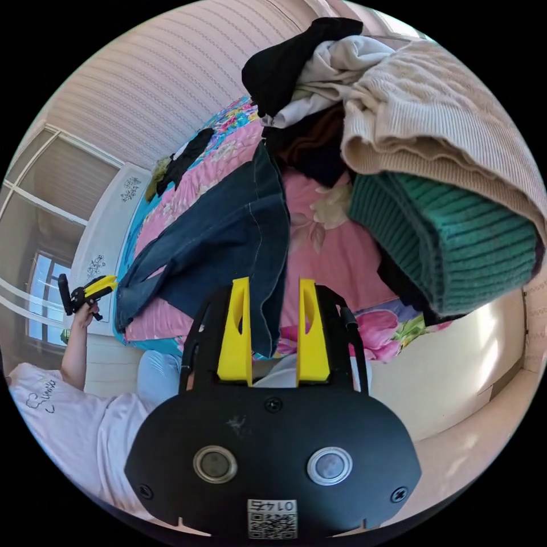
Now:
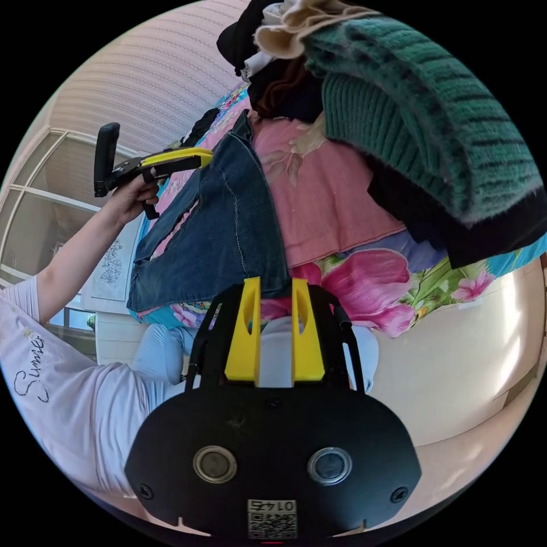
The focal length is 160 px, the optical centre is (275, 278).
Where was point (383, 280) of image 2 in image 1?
[381, 328]
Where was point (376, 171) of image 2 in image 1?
[384, 255]
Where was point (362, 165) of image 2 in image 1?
[374, 248]
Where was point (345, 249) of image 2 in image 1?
[357, 309]
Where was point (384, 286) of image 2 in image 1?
[382, 331]
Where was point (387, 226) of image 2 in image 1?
[386, 296]
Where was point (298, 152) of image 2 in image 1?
[320, 221]
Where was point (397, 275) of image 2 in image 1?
[390, 324]
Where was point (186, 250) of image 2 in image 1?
[201, 291]
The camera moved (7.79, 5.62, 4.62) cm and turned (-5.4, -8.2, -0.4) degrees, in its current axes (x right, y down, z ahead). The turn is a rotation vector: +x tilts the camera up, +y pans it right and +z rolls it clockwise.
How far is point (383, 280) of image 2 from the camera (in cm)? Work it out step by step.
In image 1: (381, 328)
Lens distortion: too large to triangulate
Depth by eye ≈ 13.9 cm
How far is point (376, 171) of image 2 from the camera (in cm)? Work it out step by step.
In image 1: (384, 255)
Lens distortion: too large to triangulate
Depth by eye ≈ 11.0 cm
